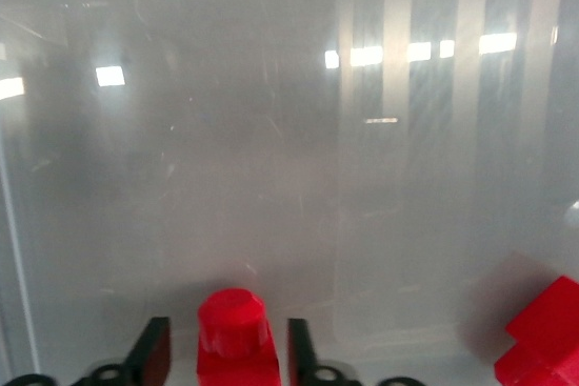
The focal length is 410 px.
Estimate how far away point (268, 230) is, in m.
0.170
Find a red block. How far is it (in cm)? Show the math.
Position in the image: (236, 366)
Endpoints: (197, 373), (278, 360)
Apparent size = √((278 - 197)² + (373 - 360)²) = 82 px
Physical size ≈ 3.0 cm
Distance from the camera = focal length × physical size / apparent size = 410 × 3.0 / 82 = 15.0 cm
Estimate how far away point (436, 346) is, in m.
0.191
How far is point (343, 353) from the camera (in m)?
0.188
